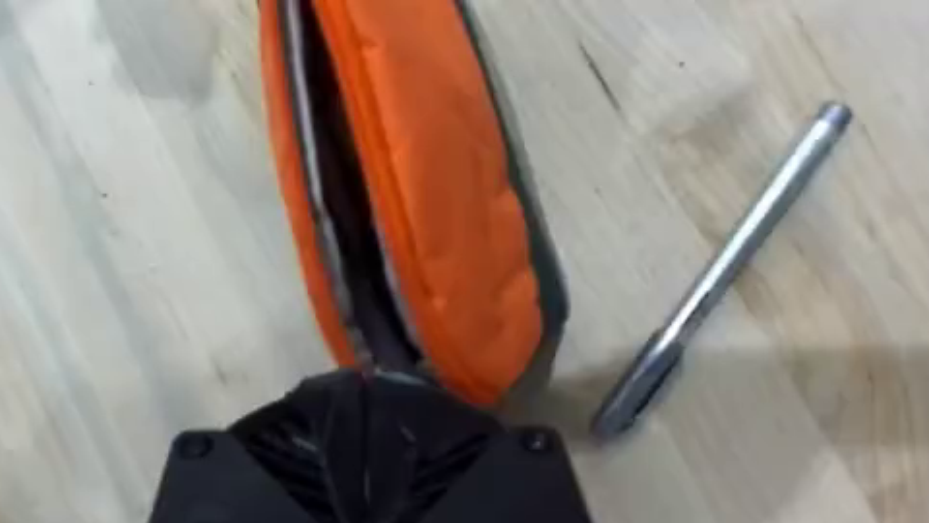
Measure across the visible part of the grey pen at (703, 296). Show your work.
Actual size ~ 14.3 cm
Endpoints: (601, 438), (841, 105)
Size in the image = sqrt((841 - 601)**2 + (438 - 105)**2) = 410 px
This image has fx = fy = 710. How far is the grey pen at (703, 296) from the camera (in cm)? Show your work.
Distance = focal length * actual size / size in the image = 710 * 14.3 / 410 = 24.8 cm
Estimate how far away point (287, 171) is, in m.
0.227
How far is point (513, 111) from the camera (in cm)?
29.1
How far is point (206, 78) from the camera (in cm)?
34.1
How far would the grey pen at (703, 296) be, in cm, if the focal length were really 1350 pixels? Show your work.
Distance = focal length * actual size / size in the image = 1350 * 14.3 / 410 = 47.1 cm
